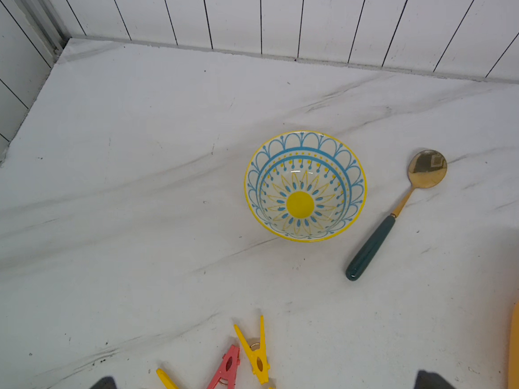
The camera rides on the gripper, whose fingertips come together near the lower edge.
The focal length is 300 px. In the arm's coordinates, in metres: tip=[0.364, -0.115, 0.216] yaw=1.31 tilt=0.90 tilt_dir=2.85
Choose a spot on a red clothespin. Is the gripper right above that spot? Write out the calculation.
Red clothespin: pixel (226, 372)
Where the gripper would land: (251, 371)
Error right in the picture ≈ -0.022 m
Error up in the picture ≈ -0.001 m
Picture right, in the arm's axes = (cos(yaw), sin(yaw)) = (cos(1.31), sin(1.31)) = (0.258, 0.966)
Picture up, in the arm's axes = (-sin(yaw), cos(yaw)) = (-0.966, 0.258)
Move = error right * picture right + error up * picture up = -0.022 * (0.258, 0.966) + (-0.001) * (-0.966, 0.258) = (-0.005, -0.022) m
Goal = tip + move = (0.364, -0.115) + (-0.005, -0.022) = (0.359, -0.137) m
Length of the move = sqrt((-0.005)^2 + (-0.022)^2) = 0.023 m
Lined up (within 0.02 m)? 0.023 >= 0.02, so no
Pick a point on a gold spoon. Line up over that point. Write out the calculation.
Gold spoon: pixel (429, 166)
Where the gripper would land: (251, 371)
Error right in the picture ≈ 0.204 m
Error up in the picture ≈ 0.198 m
Picture right, in the arm's axes = (cos(yaw), sin(yaw)) = (cos(1.31), sin(1.31)) = (0.258, 0.966)
Picture up, in the arm's axes = (-sin(yaw), cos(yaw)) = (-0.966, 0.258)
Move = error right * picture right + error up * picture up = 0.204 * (0.258, 0.966) + 0.198 * (-0.966, 0.258) = (-0.139, 0.248) m
Goal = tip + move = (0.364, -0.115) + (-0.139, 0.248) = (0.225, 0.133) m
Length of the move = sqrt((-0.139)^2 + 0.248^2) = 0.284 m
Lined up to begin with (within 0.02 m)? 0.284 >= 0.02, so no
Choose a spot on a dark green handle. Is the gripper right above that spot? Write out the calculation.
Dark green handle: pixel (372, 244)
Where the gripper would land: (251, 371)
Error right in the picture ≈ 0.126 m
Error up in the picture ≈ 0.112 m
Picture right, in the arm's axes = (cos(yaw), sin(yaw)) = (cos(1.31), sin(1.31)) = (0.258, 0.966)
Picture up, in the arm's axes = (-sin(yaw), cos(yaw)) = (-0.966, 0.258)
Move = error right * picture right + error up * picture up = 0.126 * (0.258, 0.966) + 0.112 * (-0.966, 0.258) = (-0.076, 0.151) m
Goal = tip + move = (0.364, -0.115) + (-0.076, 0.151) = (0.288, 0.036) m
Length of the move = sqrt((-0.076)^2 + 0.151^2) = 0.169 m
Lined up (within 0.02 m)? 0.169 >= 0.02, so no
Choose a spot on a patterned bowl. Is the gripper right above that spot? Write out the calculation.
Patterned bowl: pixel (304, 183)
Where the gripper would land: (251, 371)
Error right in the picture ≈ 0.061 m
Error up in the picture ≈ 0.183 m
Picture right, in the arm's axes = (cos(yaw), sin(yaw)) = (cos(1.31), sin(1.31)) = (0.258, 0.966)
Picture up, in the arm's axes = (-sin(yaw), cos(yaw)) = (-0.966, 0.258)
Move = error right * picture right + error up * picture up = 0.061 * (0.258, 0.966) + 0.183 * (-0.966, 0.258) = (-0.161, 0.106) m
Goal = tip + move = (0.364, -0.115) + (-0.161, 0.106) = (0.203, -0.009) m
Length of the move = sqrt((-0.161)^2 + 0.106^2) = 0.193 m
Lined up (within 0.02 m)? 0.193 >= 0.02, so no
